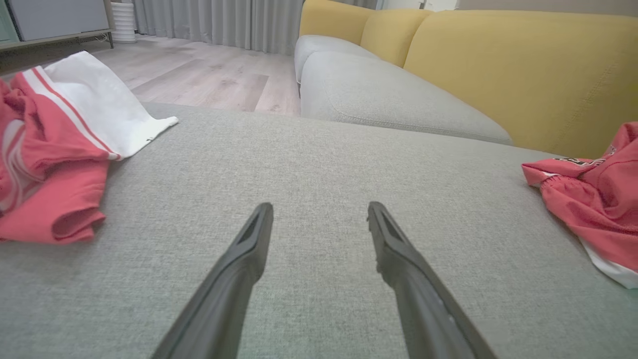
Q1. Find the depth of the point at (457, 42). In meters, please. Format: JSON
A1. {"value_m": 1.020}

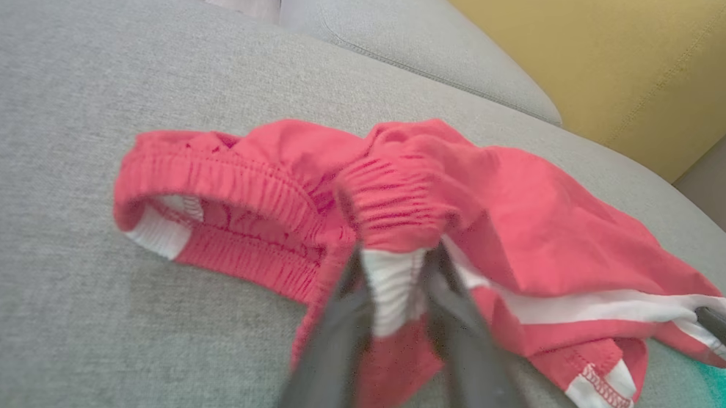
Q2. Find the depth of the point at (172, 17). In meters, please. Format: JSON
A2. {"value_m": 0.277}

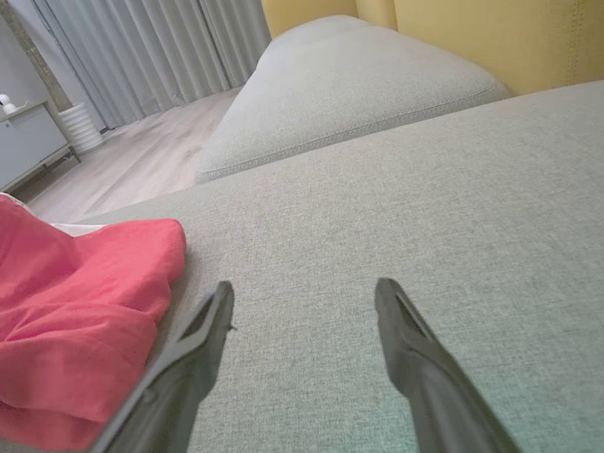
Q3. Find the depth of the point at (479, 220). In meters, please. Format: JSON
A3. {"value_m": 0.213}

